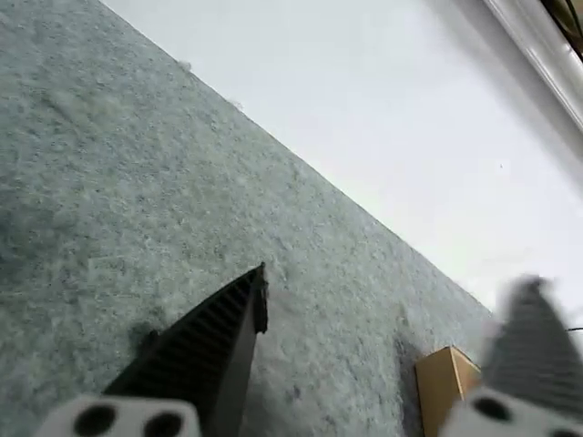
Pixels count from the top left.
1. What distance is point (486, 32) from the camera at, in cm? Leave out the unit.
39.9
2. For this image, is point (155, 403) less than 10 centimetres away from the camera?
Yes
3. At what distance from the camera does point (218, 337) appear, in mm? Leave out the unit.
99
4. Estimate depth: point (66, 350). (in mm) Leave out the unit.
187
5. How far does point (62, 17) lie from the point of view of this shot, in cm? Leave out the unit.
32.4
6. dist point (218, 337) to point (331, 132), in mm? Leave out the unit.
389
